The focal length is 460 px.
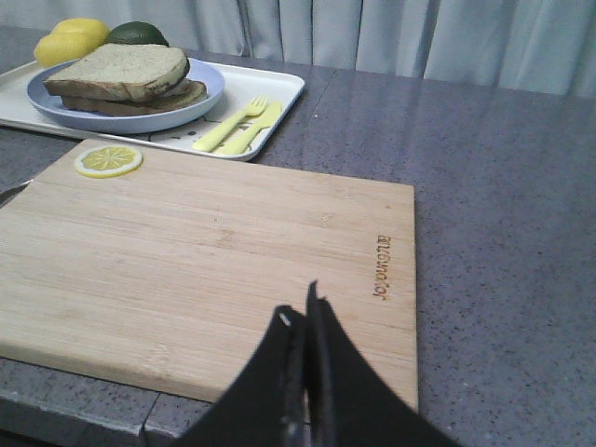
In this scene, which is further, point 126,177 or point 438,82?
point 438,82

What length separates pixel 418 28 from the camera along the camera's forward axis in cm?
69.3

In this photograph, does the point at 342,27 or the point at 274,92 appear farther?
the point at 342,27

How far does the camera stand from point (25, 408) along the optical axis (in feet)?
0.83

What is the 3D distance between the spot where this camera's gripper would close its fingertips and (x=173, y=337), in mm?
177

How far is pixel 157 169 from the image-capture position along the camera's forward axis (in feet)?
1.40

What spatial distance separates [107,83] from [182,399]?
36.4 centimetres

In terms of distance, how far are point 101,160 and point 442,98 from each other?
0.48 meters

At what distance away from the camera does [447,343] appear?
30.0 cm

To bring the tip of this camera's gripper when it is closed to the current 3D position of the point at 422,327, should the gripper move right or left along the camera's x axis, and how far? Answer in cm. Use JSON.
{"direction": "right", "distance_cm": 8.2}

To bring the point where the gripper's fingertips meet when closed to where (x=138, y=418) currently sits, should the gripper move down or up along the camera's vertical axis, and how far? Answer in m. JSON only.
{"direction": "down", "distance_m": 0.079}

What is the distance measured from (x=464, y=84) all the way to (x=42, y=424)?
0.69 meters

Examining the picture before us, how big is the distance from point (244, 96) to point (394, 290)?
40.3 centimetres

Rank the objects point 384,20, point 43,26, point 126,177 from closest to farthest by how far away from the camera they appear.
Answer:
point 126,177
point 384,20
point 43,26

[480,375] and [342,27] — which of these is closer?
[480,375]

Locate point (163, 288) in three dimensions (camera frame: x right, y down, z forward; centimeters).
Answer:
(-8.7, 5.0, 30.4)

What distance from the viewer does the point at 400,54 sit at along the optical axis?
72.7cm

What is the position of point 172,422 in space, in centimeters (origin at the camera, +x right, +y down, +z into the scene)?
(-6.5, 11.2, 24.7)

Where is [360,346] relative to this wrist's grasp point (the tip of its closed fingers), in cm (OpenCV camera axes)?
(3.6, 4.8, 15.6)

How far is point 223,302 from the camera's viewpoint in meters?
0.30

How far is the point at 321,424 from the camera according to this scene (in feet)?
0.23

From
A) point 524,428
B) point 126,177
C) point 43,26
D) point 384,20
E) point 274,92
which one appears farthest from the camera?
point 43,26

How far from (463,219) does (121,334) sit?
30.0 cm

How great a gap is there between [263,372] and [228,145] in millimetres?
426

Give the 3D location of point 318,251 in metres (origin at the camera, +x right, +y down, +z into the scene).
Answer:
(0.018, 0.029, 0.342)

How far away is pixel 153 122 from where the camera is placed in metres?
0.49

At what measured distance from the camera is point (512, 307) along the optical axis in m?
0.33
